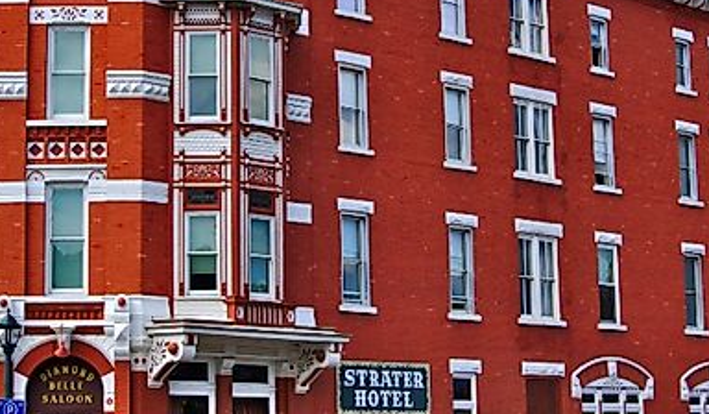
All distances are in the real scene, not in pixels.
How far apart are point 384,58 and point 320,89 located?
93.9 inches

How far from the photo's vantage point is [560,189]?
153 feet

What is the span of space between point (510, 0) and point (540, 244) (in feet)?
21.2

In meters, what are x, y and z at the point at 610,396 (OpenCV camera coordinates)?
(6.80, 5.03, 46.98)

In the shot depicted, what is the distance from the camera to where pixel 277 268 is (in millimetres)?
38335

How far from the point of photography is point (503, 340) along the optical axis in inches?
1742

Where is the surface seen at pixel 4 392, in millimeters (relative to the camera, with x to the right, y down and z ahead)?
(-6937, 3679, 34832)

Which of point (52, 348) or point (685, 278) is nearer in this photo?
point (52, 348)

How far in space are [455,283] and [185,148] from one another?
897 centimetres

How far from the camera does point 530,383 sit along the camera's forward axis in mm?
44933

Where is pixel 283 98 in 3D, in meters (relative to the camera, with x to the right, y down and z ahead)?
(-1.58, -2.41, 39.18)

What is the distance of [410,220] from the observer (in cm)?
4253

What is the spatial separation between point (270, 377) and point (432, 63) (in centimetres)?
972

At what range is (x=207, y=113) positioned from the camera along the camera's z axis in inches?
1502

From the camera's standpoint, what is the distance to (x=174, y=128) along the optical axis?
37.9 meters

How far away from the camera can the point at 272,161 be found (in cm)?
3869

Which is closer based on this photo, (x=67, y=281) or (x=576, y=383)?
(x=67, y=281)

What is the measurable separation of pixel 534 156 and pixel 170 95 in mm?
12072

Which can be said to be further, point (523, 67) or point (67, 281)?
point (523, 67)

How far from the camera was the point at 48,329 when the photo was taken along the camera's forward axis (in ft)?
120

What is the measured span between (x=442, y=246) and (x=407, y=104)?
3.58m
